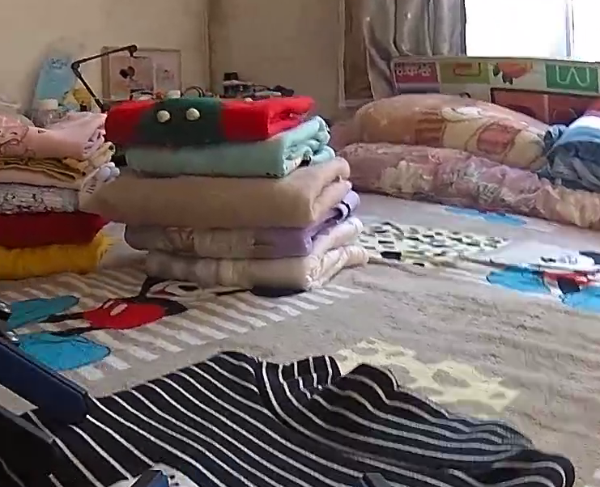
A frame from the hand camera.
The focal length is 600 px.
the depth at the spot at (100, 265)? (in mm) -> 748 mm.
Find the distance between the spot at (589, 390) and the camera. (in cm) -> 38.7 cm.
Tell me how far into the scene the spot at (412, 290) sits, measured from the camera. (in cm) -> 62.8 cm.
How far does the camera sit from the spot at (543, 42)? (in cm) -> 170.1 cm.
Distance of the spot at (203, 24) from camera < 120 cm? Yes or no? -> No.
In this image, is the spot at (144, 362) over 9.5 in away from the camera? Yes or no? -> Yes.
